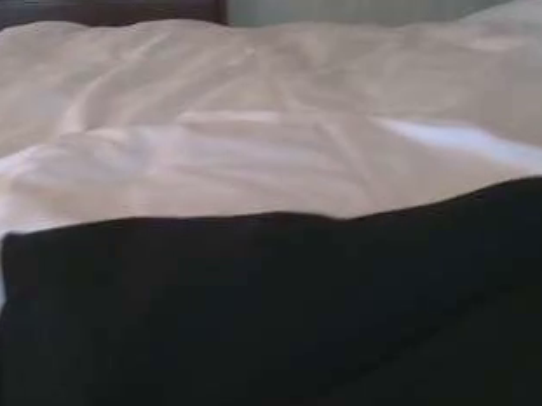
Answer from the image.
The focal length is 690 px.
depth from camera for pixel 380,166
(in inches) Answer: 18.1
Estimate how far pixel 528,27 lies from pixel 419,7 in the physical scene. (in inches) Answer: 99.4
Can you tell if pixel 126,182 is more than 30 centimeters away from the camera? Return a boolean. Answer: True
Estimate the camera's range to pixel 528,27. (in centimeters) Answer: 125.2
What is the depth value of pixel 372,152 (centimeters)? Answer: 48.3
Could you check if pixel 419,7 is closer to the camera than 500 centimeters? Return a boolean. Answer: True
